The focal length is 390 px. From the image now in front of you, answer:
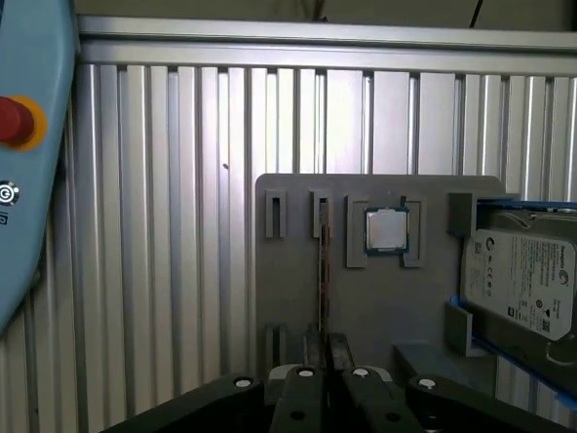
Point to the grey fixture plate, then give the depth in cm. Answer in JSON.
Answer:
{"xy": [296, 279], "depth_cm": 31.6}

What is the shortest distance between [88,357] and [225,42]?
0.283 metres

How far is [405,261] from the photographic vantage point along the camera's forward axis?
30.9 cm

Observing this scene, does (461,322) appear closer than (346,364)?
No

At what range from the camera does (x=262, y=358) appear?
0.319m

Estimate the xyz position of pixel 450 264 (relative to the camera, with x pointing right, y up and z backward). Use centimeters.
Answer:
(13.7, -4.1, -32.0)

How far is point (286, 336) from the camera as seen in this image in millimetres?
314

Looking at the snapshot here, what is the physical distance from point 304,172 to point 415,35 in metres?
0.144

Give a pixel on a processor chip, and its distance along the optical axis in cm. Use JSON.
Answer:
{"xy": [385, 230], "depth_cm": 30.5}

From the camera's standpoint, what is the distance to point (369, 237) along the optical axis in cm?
30.5

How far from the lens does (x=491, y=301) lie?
272 mm

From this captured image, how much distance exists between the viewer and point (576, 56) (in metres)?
0.325

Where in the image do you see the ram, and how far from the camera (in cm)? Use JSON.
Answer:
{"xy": [324, 269], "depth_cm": 30.9}

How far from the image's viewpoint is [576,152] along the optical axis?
1.075 ft

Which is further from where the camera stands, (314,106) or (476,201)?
(314,106)

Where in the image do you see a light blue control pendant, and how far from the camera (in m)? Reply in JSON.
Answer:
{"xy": [14, 180], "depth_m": 0.269}

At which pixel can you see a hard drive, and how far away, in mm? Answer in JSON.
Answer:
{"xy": [519, 279], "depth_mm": 244}

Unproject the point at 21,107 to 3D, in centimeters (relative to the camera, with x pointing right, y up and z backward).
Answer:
(-17.4, 7.1, -25.3)

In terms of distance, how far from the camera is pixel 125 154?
0.313m

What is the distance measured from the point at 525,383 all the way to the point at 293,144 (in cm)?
29.7

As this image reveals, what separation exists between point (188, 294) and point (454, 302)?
0.223 m

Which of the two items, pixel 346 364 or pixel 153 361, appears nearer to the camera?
pixel 346 364
